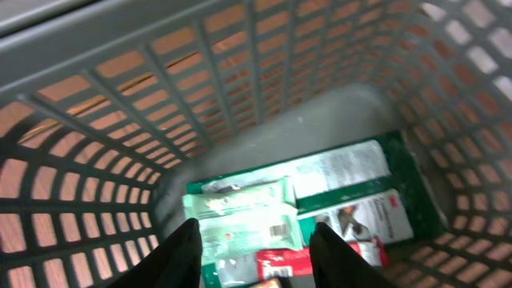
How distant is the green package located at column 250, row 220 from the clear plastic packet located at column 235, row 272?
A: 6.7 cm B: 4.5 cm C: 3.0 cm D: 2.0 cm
A
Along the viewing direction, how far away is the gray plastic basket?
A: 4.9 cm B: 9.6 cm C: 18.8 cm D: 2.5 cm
C
